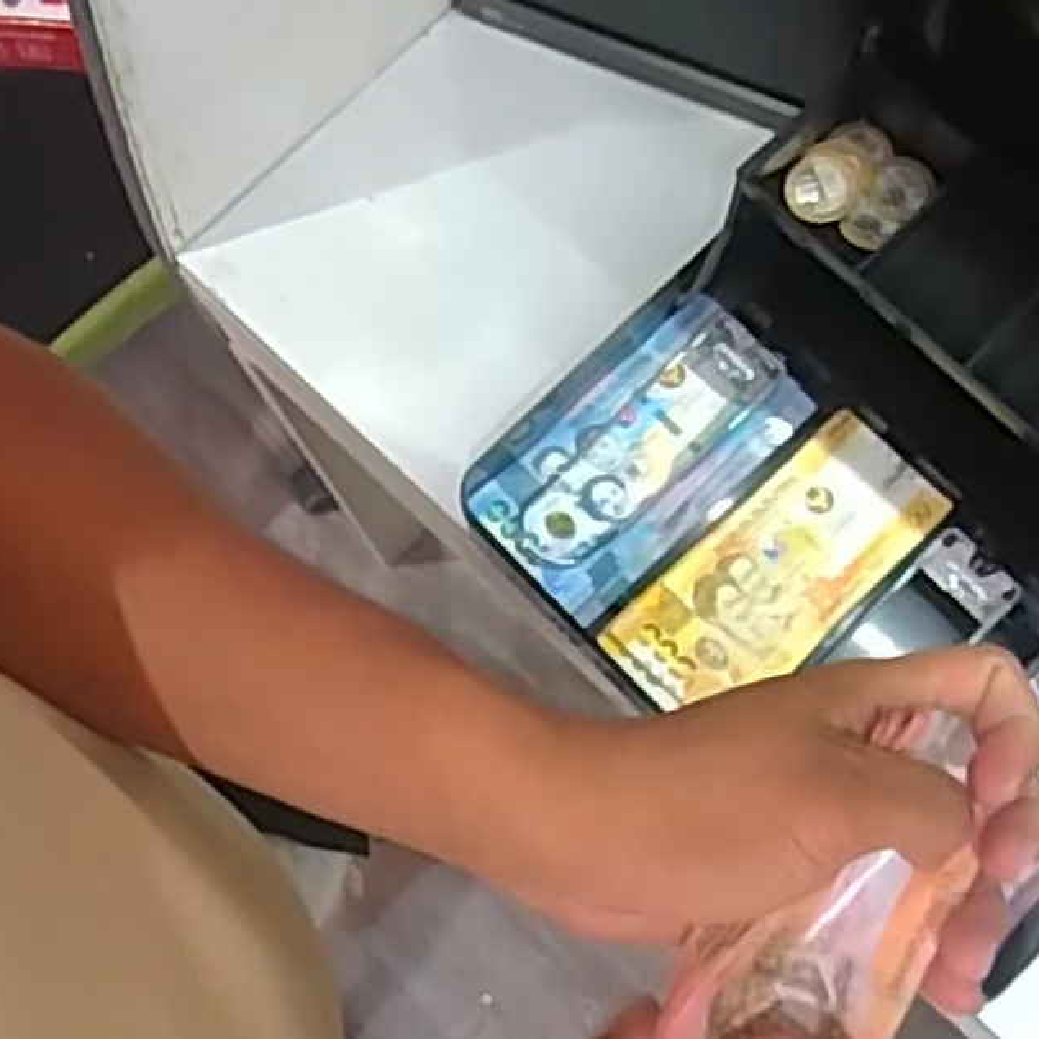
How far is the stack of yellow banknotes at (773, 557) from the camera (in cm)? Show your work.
Opposite edges: (649, 697), (904, 460)
Actual size ≈ 15.5 cm
Apparent size = sqrt((904 - 649)^2 + (697 - 460)^2) = 348 px
Focal length ≈ 1280 px
Depth = focal length * actual size / apparent size = 1280 * 15.5 / 348 = 57.0 cm
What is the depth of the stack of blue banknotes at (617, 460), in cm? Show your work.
Opposite edges: (515, 566), (762, 344)
Actual size ≈ 15.5 cm
Apparent size = sqrt((762 - 515)^2 + (566 - 344)^2) = 332 px
Depth = focal length * actual size / apparent size = 1280 * 15.5 / 332 = 59.8 cm
